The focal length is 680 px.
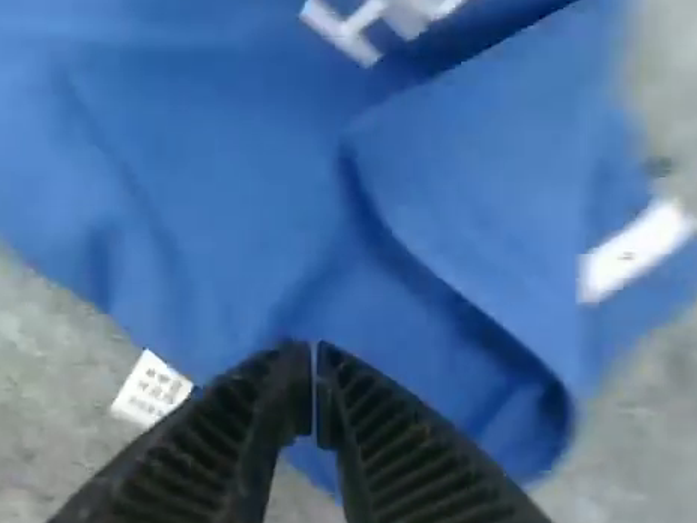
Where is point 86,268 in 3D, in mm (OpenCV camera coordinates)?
(-70, 2, 182)

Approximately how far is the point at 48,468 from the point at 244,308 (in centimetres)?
8.3

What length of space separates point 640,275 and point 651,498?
0.241 feet

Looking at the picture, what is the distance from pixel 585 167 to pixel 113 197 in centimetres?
11.8

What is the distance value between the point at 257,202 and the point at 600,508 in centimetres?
13.8

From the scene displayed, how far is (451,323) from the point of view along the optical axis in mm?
181

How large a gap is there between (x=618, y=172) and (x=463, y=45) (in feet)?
0.161

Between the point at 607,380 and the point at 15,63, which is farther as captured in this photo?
the point at 607,380

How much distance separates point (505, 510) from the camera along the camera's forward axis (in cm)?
9.0

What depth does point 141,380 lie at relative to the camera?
19.6 centimetres

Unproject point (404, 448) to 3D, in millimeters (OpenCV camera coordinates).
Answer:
(9, 29, 104)

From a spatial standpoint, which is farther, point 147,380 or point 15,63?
point 147,380

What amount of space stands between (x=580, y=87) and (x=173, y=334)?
11.9 cm

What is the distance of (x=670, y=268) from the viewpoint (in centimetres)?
17.9

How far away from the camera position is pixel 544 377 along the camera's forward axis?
7.03 inches

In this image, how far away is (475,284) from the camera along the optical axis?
0.169 meters

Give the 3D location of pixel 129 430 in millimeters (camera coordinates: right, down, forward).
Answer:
(-64, 50, 201)

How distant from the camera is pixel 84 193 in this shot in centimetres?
17.7

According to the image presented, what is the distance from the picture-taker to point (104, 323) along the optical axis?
19.0 cm

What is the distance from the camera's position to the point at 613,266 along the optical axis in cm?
17.6
